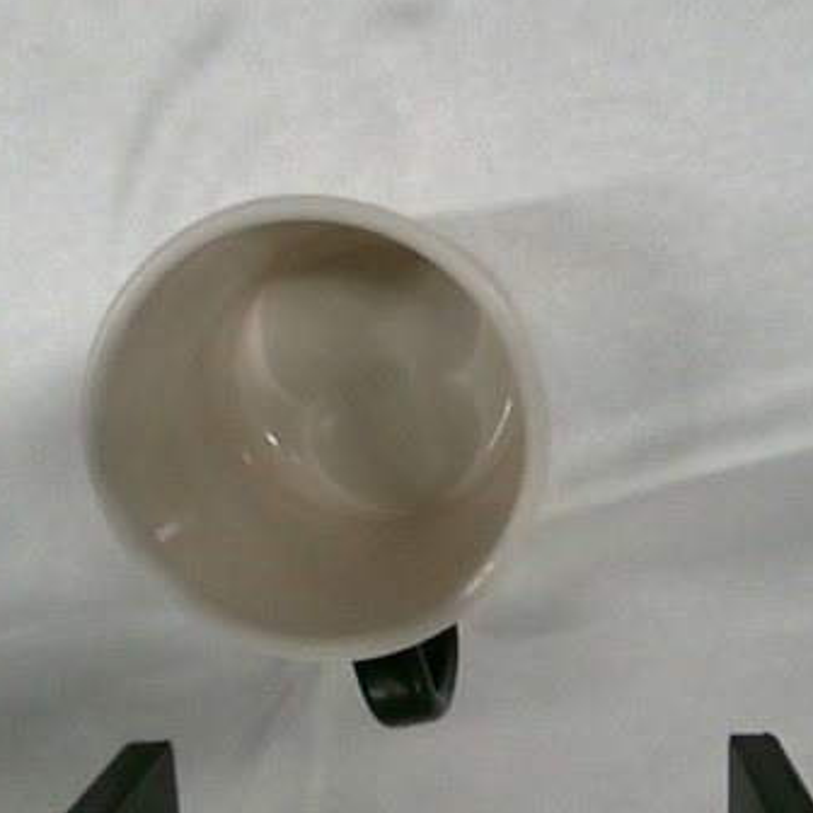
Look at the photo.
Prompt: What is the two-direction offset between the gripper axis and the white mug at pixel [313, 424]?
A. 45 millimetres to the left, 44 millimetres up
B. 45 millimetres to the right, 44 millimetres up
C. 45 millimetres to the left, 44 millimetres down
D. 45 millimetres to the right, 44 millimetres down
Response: A

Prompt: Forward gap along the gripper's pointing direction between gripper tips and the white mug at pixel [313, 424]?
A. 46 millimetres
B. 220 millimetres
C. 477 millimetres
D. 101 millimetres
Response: D

